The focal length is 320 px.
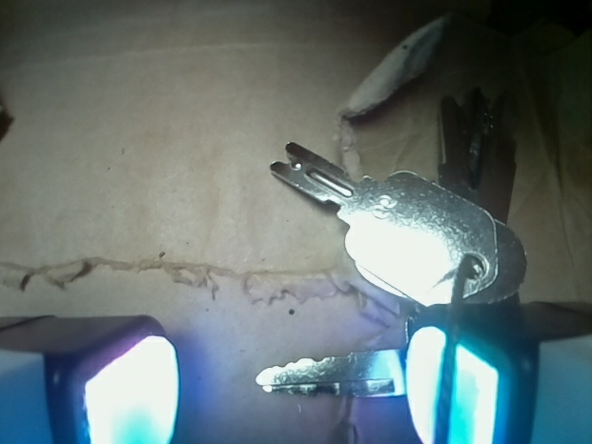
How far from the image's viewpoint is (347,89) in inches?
3.32

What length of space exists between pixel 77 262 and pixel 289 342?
53mm

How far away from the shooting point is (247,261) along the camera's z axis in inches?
2.86

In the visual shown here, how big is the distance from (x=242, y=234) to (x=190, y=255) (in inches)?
0.52

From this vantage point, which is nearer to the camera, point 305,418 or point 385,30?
point 305,418

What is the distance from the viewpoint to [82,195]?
0.075m

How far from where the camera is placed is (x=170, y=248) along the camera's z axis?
0.073 metres

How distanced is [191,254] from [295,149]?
3.6cm

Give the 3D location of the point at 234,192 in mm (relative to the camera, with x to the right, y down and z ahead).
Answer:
(-15, -7, 77)

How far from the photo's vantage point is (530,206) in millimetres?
74

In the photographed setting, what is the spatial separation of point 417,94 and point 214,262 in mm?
63

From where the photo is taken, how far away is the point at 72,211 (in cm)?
7.4

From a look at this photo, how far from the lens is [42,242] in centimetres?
7.1

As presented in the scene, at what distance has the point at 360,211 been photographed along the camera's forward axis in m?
0.074

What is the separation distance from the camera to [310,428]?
0.064 meters

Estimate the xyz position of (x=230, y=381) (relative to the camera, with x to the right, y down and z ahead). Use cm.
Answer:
(-1.4, 3.4, 6.6)

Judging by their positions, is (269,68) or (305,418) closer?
(305,418)

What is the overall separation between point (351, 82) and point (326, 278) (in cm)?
5.3

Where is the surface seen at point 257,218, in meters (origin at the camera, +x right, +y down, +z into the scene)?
(-0.009, -0.001, 0.075)

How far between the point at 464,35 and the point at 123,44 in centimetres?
9.4
